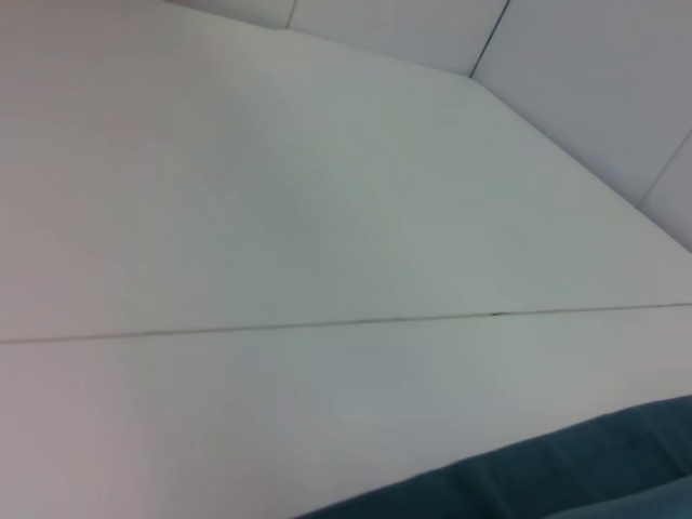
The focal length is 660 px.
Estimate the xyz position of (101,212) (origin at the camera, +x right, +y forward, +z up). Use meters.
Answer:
(-0.153, 0.427, 0.033)

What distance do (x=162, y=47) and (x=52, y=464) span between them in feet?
1.731

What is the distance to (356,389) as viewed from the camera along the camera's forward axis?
0.388 metres

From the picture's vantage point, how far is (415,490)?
13.52 inches

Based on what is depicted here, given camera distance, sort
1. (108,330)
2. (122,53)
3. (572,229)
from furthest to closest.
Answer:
(572,229)
(122,53)
(108,330)

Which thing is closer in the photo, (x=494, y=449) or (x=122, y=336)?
(x=122, y=336)

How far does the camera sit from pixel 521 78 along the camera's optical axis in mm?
1080

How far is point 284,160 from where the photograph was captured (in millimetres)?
597

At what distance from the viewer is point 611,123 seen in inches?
37.95

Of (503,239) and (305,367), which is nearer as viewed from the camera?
(305,367)

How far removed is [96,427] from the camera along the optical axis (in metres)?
0.301

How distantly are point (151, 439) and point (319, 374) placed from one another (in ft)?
0.362

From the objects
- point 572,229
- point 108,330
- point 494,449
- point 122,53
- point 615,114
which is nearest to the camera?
point 108,330

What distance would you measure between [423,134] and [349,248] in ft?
1.133

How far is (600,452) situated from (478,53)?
0.849 m

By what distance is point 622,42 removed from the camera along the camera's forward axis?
0.946m

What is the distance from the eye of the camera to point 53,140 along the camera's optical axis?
473 millimetres

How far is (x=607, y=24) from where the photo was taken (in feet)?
3.158

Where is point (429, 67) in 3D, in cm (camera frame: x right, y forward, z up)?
(15.0, 109.8, 32.5)

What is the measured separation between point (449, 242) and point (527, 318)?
3.96 inches

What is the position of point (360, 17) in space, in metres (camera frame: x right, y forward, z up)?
(0.031, 0.972, 0.361)

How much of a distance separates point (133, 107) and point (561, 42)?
721 mm

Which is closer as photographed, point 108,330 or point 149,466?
point 149,466
